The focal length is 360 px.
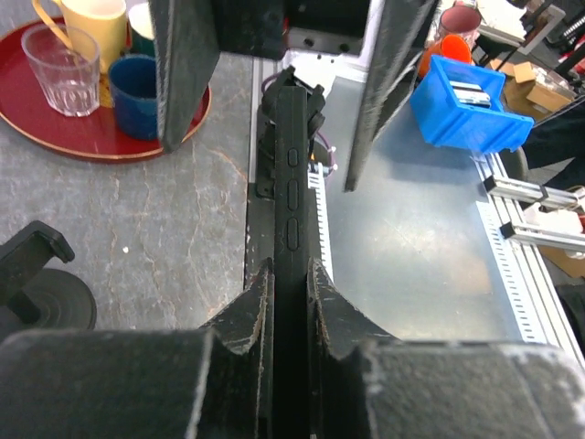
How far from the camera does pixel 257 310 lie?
90 millimetres

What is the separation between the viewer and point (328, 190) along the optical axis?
0.606 metres

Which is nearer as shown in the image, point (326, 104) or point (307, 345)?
point (307, 345)

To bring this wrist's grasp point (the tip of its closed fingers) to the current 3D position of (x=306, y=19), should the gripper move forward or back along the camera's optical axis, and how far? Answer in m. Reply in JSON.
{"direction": "forward", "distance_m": 0.048}

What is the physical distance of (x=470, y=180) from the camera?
0.757 metres

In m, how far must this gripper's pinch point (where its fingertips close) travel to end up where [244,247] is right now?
0.361

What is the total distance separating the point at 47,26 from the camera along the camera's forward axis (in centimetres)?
46.5

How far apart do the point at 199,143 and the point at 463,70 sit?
23.32 inches

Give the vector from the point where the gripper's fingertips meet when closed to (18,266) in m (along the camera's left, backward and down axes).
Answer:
(0.185, -0.088, 0.012)

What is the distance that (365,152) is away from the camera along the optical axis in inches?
6.06

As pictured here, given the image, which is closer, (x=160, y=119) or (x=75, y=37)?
(x=160, y=119)

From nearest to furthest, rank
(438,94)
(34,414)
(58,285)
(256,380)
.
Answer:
(34,414) < (256,380) < (58,285) < (438,94)

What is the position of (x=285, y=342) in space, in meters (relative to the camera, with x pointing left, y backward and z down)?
(0.004, -0.114, 0.039)

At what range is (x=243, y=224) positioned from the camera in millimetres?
519

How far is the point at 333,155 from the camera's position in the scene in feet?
2.099

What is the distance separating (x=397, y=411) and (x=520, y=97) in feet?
11.048

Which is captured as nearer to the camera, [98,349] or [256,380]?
[98,349]

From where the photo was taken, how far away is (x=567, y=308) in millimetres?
691

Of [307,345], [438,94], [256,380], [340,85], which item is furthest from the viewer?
[340,85]

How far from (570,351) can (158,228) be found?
0.698 m

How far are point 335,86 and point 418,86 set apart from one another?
0.607ft

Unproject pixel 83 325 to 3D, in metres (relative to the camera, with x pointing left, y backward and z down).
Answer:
(0.226, -0.374, 0.110)

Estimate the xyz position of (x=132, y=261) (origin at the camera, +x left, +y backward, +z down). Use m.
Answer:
(0.203, -0.440, 0.050)

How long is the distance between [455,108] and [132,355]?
759mm

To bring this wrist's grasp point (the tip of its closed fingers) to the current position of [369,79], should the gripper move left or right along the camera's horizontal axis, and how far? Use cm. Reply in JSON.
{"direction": "right", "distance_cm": 3.1}

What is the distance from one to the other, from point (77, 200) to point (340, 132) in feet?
1.511

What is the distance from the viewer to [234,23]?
19.1cm
